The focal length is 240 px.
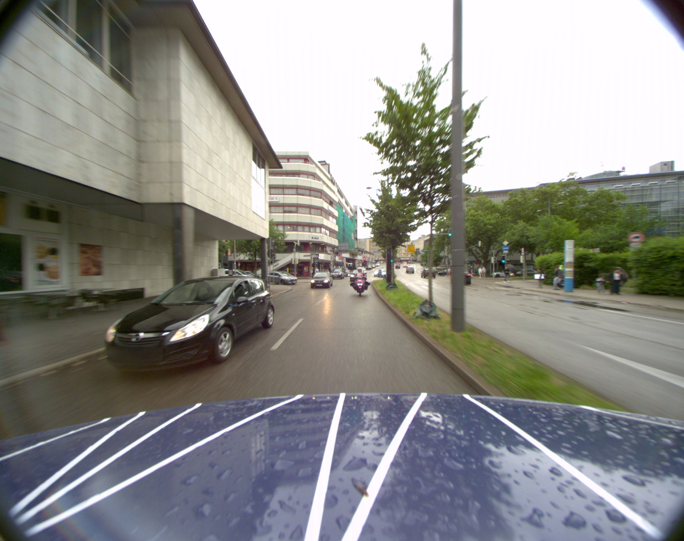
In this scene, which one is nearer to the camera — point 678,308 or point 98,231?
point 98,231

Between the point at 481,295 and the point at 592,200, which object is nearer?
the point at 481,295

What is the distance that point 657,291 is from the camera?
12.7 metres

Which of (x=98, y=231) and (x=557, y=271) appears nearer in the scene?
(x=98, y=231)

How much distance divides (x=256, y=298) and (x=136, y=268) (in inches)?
345

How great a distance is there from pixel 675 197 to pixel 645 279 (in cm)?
7468

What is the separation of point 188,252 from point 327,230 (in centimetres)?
4403

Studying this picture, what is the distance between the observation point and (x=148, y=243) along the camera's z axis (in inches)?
470

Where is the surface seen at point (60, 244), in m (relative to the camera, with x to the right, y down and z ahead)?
(-9.61, -0.98, 8.16)

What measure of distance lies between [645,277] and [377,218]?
48.8ft

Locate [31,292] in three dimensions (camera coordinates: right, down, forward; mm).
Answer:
(-9563, 599, 7354)

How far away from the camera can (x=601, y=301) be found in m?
12.5

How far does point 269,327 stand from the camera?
21.9 feet

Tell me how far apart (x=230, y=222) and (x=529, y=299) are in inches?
651

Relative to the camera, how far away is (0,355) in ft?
14.9

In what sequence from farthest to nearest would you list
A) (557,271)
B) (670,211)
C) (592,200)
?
(670,211)
(592,200)
(557,271)

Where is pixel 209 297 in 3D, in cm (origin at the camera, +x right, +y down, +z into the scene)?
(-321, 58, 577)

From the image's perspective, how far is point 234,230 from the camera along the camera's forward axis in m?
13.9

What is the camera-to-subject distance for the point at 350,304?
11294 mm

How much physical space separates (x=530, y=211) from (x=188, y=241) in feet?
169

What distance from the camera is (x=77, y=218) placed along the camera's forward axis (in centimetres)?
870

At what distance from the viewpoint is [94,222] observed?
930 centimetres

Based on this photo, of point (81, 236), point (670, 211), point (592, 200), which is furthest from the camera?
point (670, 211)
